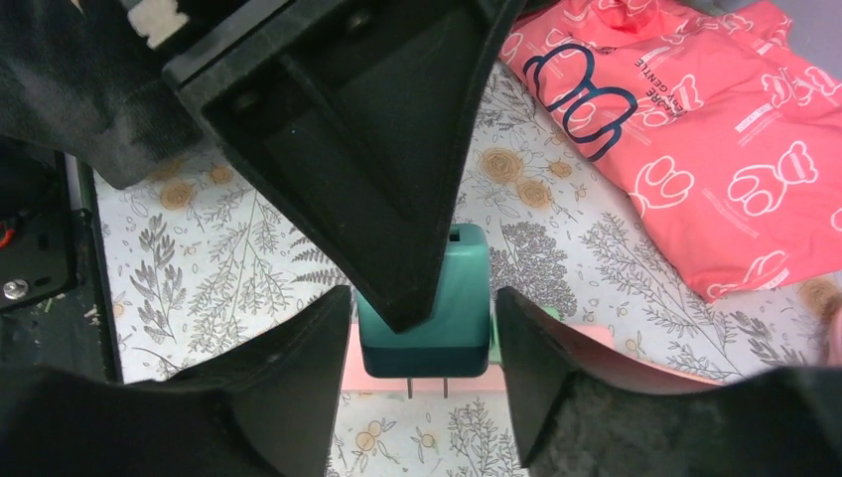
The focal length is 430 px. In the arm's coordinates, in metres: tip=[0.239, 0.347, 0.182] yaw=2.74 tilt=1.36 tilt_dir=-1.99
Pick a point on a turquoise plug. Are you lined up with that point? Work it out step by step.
Turquoise plug: pixel (440, 350)
Where the gripper would land if it went straight down: (422, 296)
Offset right in the picture ≈ 0.005 m
Offset up in the picture ≈ -0.021 m
Picture right, in the arm's axes = (cos(yaw), sin(yaw)) = (cos(2.74), sin(2.74)) = (-0.920, 0.391)
Picture up, in the arm's axes = (-sin(yaw), cos(yaw)) = (-0.391, -0.920)
Move = offset right · picture right + offset up · picture up = 0.005 · (-0.920, 0.391) + (-0.021) · (-0.391, -0.920) = (0.004, 0.021) m
Goal = tip + move = (0.239, 0.347) + (0.004, 0.021) = (0.243, 0.368) m
Length of the move = √(0.004² + 0.021²) = 0.021 m
Lined up (within 0.02 m)? 0.021 ≥ 0.02, so no
